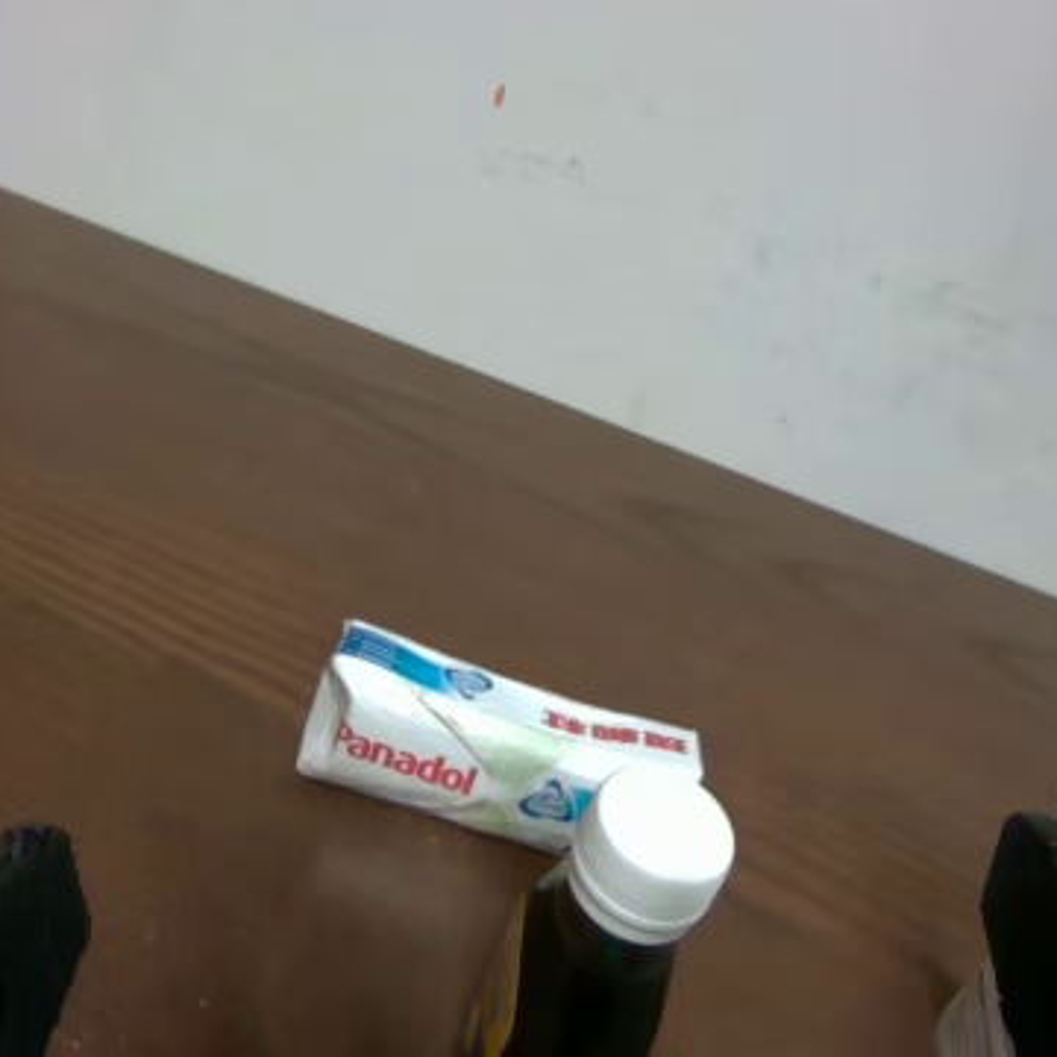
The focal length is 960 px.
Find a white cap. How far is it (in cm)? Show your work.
Location: (653, 852)
Edge pixels: (612, 932), (688, 779)
Apparent size = √((688 − 612)² + (932 − 779)²) = 171 px
True size ≈ 3.4 cm
Depth = focal length × true size / apparent size = 960 × 3.4 / 171 = 19.1 cm
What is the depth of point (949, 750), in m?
0.43
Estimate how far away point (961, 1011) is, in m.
0.29
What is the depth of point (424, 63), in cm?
56.8
